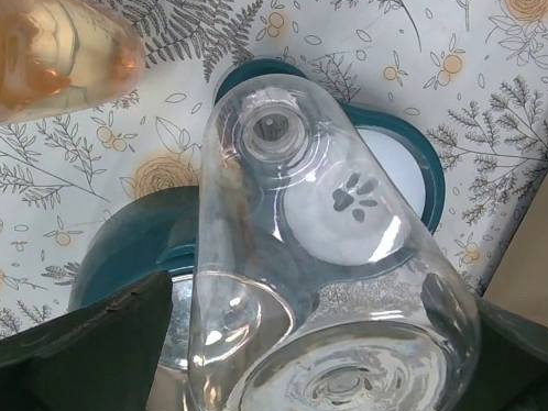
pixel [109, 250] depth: 251 millimetres.
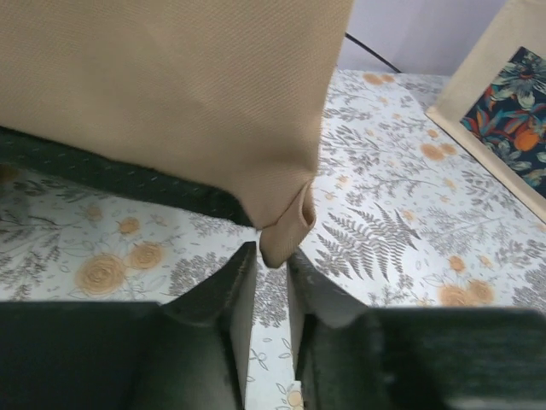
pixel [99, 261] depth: 302 millimetres.
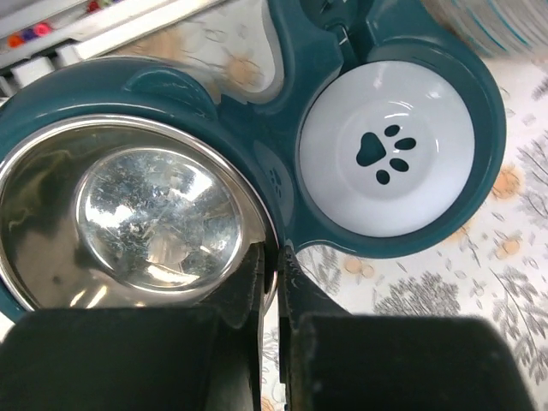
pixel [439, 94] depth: 171 millimetres.
